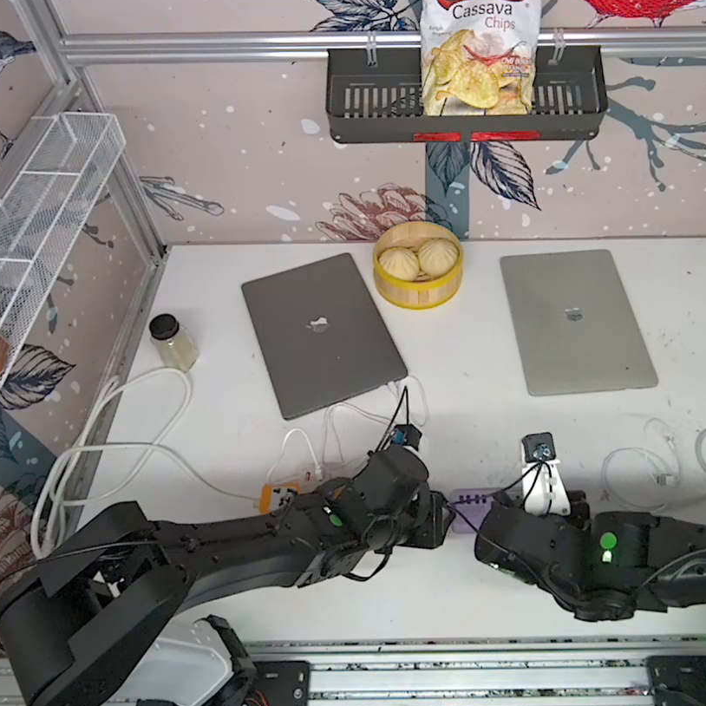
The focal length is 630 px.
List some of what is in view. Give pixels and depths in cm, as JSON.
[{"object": "dark grey laptop on left", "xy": [323, 341], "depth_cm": 108.0}, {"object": "silver laptop on right", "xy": [575, 324], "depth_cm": 109.1}, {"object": "yellow bamboo steamer basket", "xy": [418, 264], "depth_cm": 113.1}]
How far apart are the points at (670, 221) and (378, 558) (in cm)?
86.8
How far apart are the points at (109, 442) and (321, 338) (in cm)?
36.1
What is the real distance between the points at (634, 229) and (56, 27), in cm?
104.8
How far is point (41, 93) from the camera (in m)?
0.946
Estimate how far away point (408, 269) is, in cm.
111.5
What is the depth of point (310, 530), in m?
0.623
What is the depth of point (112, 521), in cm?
46.9
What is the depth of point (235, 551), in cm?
52.1
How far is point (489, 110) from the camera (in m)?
0.887
